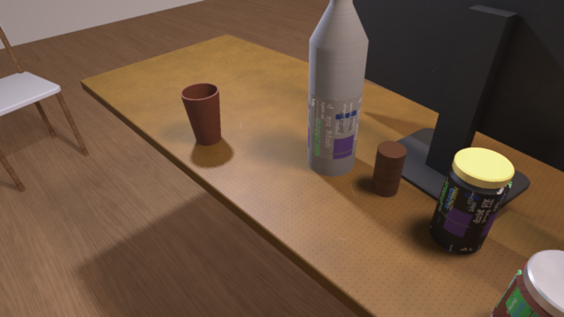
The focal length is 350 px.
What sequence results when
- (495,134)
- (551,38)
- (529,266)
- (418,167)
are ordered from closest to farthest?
1. (529,266)
2. (551,38)
3. (495,134)
4. (418,167)

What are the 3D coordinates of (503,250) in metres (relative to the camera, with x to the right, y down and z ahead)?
(0.313, 0.130, 0.497)

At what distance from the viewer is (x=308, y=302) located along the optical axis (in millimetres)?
1355

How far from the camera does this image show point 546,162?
1.603 feet

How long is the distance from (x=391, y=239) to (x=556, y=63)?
309mm

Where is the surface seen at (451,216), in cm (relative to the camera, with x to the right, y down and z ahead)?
(22.3, 7.7, 46.2)

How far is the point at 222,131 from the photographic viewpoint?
2.525 ft

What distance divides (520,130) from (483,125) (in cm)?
5.3

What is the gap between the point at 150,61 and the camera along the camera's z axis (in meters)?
1.106

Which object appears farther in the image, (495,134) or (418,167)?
(418,167)

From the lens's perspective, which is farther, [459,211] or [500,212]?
[500,212]

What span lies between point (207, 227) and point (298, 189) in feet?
3.821

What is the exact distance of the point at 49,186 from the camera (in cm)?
195.4

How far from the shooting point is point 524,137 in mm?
501

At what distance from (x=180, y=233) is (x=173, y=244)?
0.072 m

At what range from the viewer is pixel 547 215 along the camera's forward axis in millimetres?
546

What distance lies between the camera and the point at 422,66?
600 mm
